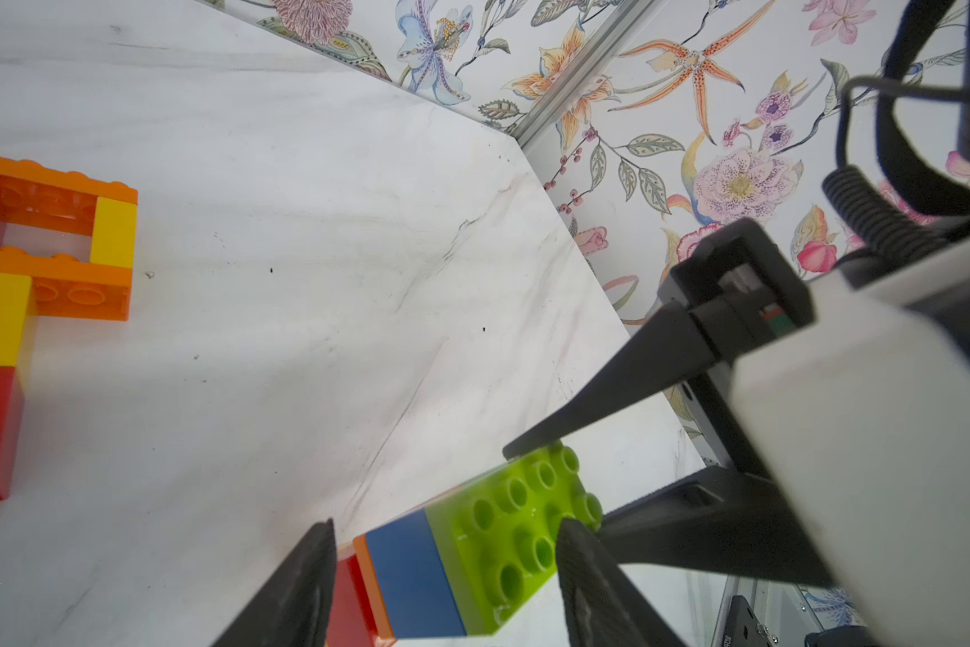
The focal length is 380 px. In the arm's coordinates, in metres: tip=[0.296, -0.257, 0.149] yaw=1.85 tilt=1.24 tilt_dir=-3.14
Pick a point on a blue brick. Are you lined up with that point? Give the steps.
Blue brick: pixel (414, 592)
Going straight down, the gripper lands at: (432, 548)
Gap right in the picture ≈ 0.005 m (measured parallel to the ground, though from here the point appears left of the landing spot)
Gap up in the picture ≈ -0.008 m
Picture right, in the arm's axes = (cos(yaw), sin(yaw)) = (cos(1.85), sin(1.85)) = (-0.276, 0.961)
Picture up, in the arm's axes = (-sin(yaw), cos(yaw)) = (-0.961, -0.276)
Move = gap right × picture right + gap up × picture up = 0.005 × (-0.276, 0.961) + (-0.008) × (-0.961, -0.276) = (0.006, 0.007) m
New position = tip + move = (0.296, -0.257) + (0.006, 0.007) = (0.302, -0.250) m
Length of the move = √(0.006² + 0.007²) = 0.009 m
Lined up (within 0.02 m)? 0.009 < 0.02, so yes
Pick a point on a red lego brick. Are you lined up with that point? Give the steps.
Red lego brick: pixel (354, 645)
Going straight down, the gripper lands at: (432, 548)
Gap right in the picture ≈ 0.016 m (measured parallel to the ground, though from here the point appears left of the landing spot)
Gap up in the picture ≈ -0.018 m
Picture right, in the arm's axes = (cos(yaw), sin(yaw)) = (cos(1.85), sin(1.85)) = (-0.276, 0.961)
Picture up, in the arm's axes = (-sin(yaw), cos(yaw)) = (-0.961, -0.276)
Move = gap right × picture right + gap up × picture up = 0.016 × (-0.276, 0.961) + (-0.018) × (-0.961, -0.276) = (0.013, 0.020) m
New position = tip + move = (0.296, -0.257) + (0.013, 0.020) = (0.309, -0.237) m
Length of the move = √(0.013² + 0.020²) = 0.024 m
Lined up (within 0.02 m)? 0.024 ≥ 0.02, so no
